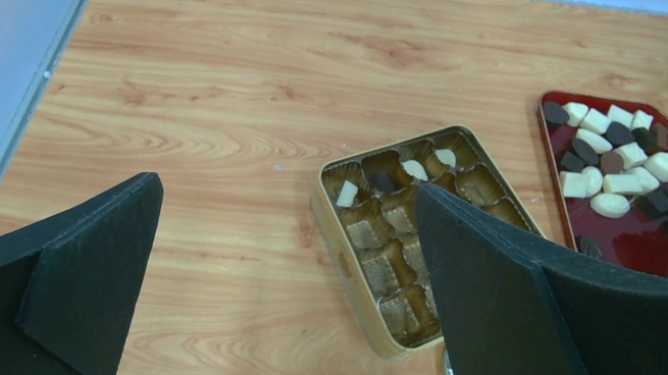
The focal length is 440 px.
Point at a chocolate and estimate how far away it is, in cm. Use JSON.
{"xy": [579, 146], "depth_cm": 51.2}
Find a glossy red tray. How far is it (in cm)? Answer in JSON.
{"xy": [631, 237], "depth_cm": 47.4}
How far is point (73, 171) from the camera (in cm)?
46.9
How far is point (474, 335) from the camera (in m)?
0.100
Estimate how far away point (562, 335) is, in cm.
6.8
